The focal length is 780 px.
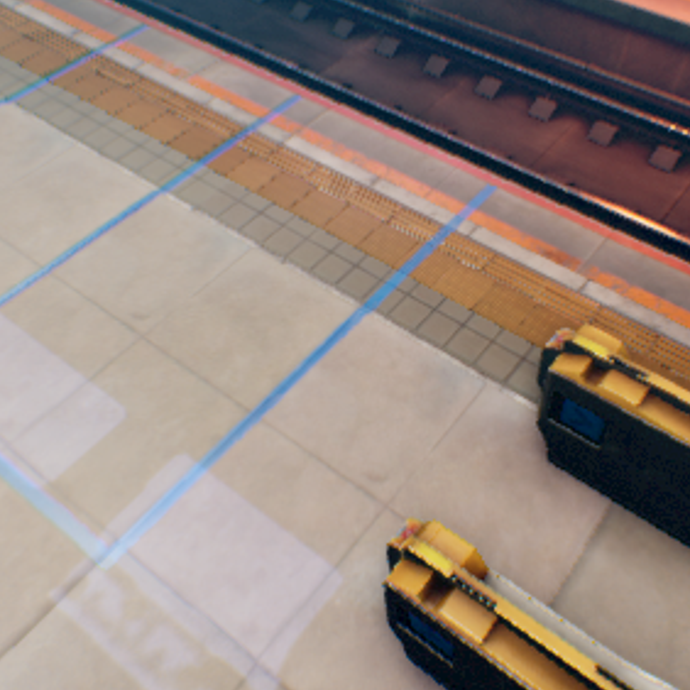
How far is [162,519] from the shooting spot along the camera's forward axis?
669 cm

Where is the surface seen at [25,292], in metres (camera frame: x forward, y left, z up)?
(8.41, 3.20, 0.57)

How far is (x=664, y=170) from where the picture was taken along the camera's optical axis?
34.6ft

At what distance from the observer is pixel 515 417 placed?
6.93m

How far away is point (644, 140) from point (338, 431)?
7.11m

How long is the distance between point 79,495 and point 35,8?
8.55 meters

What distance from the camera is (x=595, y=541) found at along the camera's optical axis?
6.16 meters

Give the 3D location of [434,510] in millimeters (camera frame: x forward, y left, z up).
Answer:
(6480, -772, -1338)

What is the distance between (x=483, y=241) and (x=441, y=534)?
165 inches

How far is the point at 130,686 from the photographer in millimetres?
5927

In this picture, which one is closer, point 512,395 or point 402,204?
point 512,395

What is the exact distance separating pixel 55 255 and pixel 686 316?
6.61 metres

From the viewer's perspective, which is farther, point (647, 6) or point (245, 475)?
point (647, 6)

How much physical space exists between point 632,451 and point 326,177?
197 inches

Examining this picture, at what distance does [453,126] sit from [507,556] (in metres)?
7.36

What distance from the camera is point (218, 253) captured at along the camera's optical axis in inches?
335

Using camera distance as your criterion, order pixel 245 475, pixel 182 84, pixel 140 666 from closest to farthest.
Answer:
pixel 140 666
pixel 245 475
pixel 182 84

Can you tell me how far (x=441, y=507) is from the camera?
255 inches

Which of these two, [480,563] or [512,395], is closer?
[480,563]

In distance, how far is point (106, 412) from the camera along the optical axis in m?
7.39

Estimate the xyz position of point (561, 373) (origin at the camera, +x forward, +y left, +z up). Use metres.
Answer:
(5.69, -1.63, -0.20)

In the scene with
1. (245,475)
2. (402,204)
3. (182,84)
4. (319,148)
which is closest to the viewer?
(245,475)

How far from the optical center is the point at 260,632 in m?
6.04
